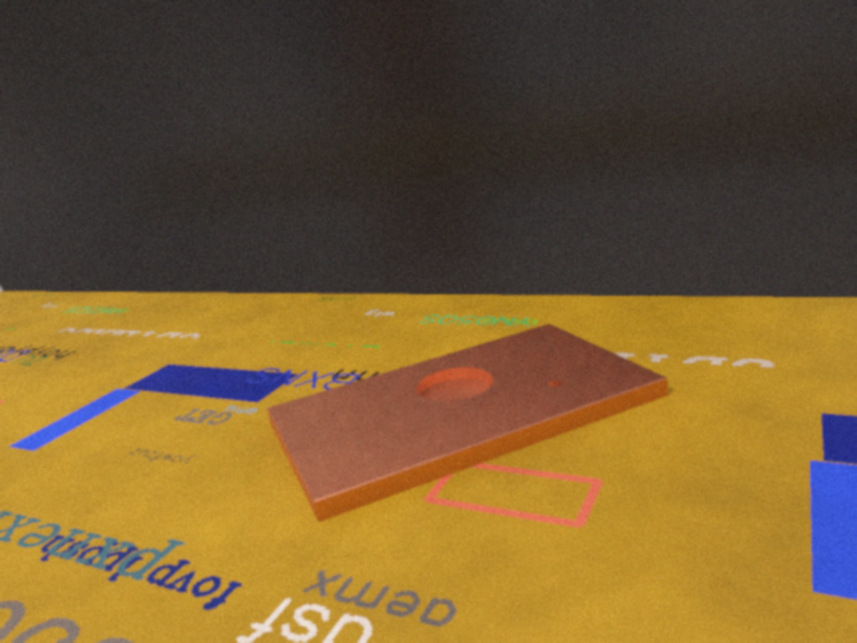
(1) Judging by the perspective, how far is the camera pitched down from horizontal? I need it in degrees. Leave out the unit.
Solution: 19
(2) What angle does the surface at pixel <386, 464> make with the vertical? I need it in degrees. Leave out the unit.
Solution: 90
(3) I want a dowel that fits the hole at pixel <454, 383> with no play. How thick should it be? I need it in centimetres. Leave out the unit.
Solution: 3
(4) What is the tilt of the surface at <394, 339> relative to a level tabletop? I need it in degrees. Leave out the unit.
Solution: 0
